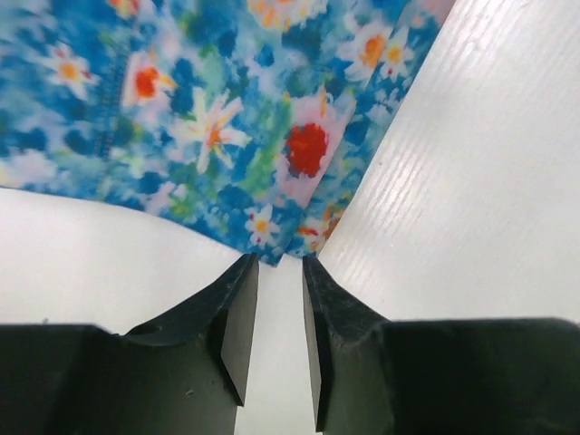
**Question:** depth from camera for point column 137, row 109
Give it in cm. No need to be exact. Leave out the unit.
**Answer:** 17

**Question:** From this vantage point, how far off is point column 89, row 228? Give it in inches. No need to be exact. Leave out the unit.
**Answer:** 8

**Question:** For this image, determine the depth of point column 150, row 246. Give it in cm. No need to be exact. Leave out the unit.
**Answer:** 21

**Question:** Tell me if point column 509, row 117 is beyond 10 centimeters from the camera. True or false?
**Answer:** True.

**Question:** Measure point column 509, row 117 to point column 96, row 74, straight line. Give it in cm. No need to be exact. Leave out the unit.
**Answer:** 20

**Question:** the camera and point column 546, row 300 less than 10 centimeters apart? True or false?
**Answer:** False.

